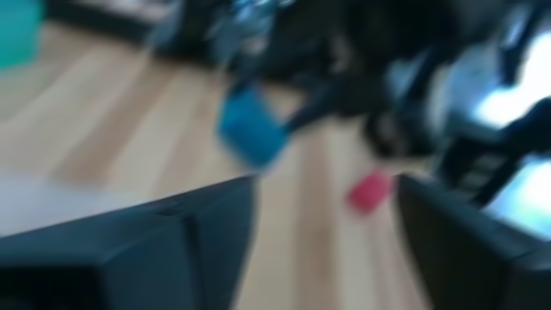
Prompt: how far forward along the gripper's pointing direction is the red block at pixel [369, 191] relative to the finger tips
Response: 0.244 m.

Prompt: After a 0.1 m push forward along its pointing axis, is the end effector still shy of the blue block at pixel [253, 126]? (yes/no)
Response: No.

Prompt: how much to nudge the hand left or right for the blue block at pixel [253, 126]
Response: Left 0.028 m.

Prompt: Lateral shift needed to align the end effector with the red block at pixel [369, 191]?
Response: Right 0.074 m.

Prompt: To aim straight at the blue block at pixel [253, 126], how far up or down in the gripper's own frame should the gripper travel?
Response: Up 0.002 m.

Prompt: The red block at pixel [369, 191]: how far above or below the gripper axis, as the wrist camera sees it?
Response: Down 0.141 m.

